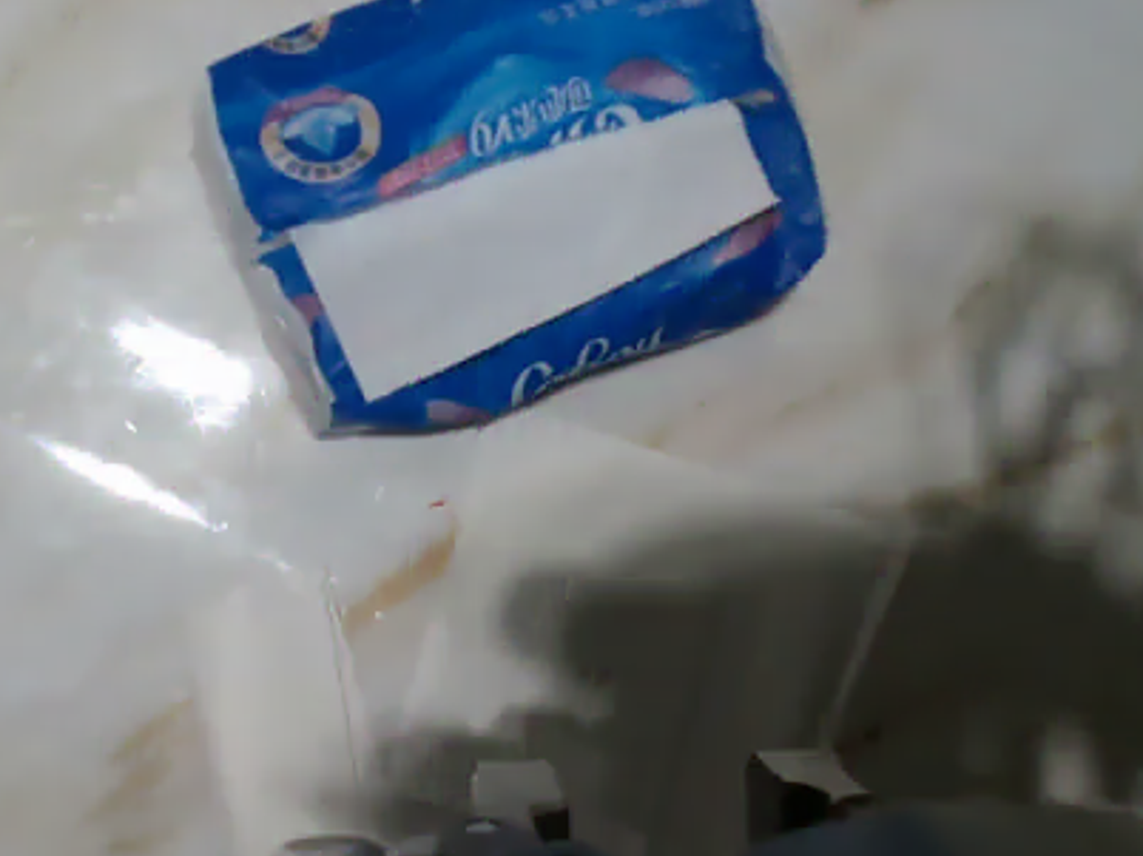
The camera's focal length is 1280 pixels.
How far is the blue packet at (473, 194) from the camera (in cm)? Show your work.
Physical span ≈ 15.0 cm
Edges: (247, 274), (783, 85)
Span in pixels = √((783 − 247)² + (274 − 85)²) = 568 px
Depth = focal length × physical span ÷ span in pixels = 1280 × 15.0 ÷ 568 = 33.8 cm
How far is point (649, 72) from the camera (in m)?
0.335
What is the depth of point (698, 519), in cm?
38.6
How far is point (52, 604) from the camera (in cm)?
36.6
